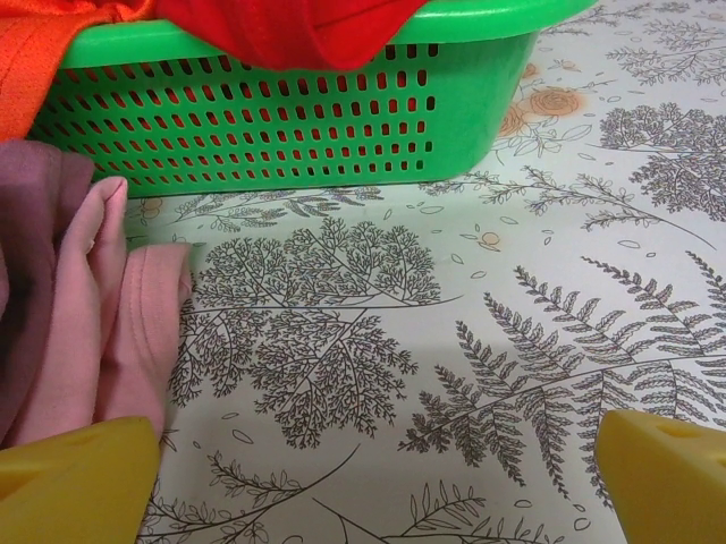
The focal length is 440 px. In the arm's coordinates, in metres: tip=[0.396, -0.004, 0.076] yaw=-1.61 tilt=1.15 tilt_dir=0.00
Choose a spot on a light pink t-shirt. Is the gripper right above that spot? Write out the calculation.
Light pink t-shirt: at (119, 329)
Going straight down, the gripper lands at: (390, 500)
Offset right in the picture ≈ -0.095 m
Offset up in the picture ≈ 0.052 m
Picture right, in the arm's axes = (cos(yaw), sin(yaw)) = (cos(-1.61), sin(-1.61)) = (-0.039, -0.999)
Picture up, in the arm's axes = (-sin(yaw), cos(yaw)) = (0.999, -0.039)
Move = offset right × picture right + offset up × picture up = -0.095 × (-0.039, -0.999) + 0.052 × (0.999, -0.039) = (0.056, 0.093) m
New position = tip + move = (0.396, -0.004) + (0.056, 0.093) = (0.452, 0.089) m
Distance to move = √(0.056² + 0.093²) = 0.109 m
Lined up (within 0.02 m)? 0.109 ≥ 0.02, so no
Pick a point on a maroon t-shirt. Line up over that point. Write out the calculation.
Maroon t-shirt: at (23, 261)
Going straight down, the gripper lands at: (390, 500)
Offset right in the picture ≈ -0.107 m
Offset up in the picture ≈ 0.055 m
Picture right, in the arm's axes = (cos(yaw), sin(yaw)) = (cos(-1.61), sin(-1.61)) = (-0.039, -0.999)
Picture up, in the arm's axes = (-sin(yaw), cos(yaw)) = (0.999, -0.039)
Move = offset right × picture right + offset up × picture up = -0.107 × (-0.039, -0.999) + 0.055 × (0.999, -0.039) = (0.059, 0.105) m
New position = tip + move = (0.396, -0.004) + (0.059, 0.105) = (0.455, 0.101) m
Distance to move = √(0.059² + 0.105²) = 0.120 m
Lined up before the move (within 0.02 m)? 0.120 ≥ 0.02, so no
